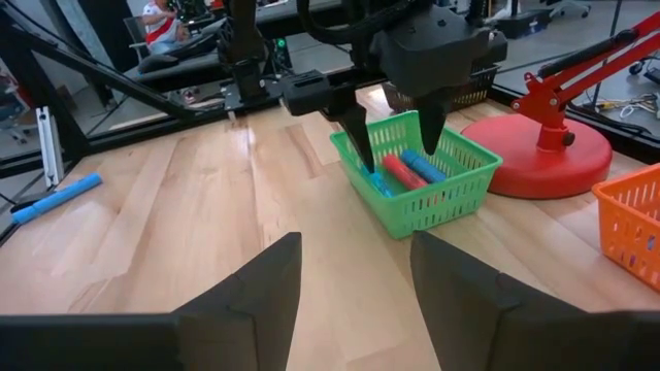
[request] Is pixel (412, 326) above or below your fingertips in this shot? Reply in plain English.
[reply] Pixel (412, 326) appears below the fingertips in the shot.
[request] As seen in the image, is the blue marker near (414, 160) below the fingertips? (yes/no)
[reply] No.
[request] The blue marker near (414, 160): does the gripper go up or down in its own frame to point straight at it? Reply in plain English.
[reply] Shift down.
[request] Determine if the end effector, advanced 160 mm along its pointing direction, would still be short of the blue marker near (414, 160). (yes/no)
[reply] yes
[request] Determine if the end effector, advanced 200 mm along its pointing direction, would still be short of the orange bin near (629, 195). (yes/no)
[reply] no
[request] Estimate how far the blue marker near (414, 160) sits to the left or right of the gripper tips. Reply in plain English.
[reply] About 86 mm to the right, I think.
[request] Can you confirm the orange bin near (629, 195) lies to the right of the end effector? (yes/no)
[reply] yes
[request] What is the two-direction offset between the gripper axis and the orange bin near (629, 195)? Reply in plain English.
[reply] You'd move 211 mm to the right and 34 mm down.
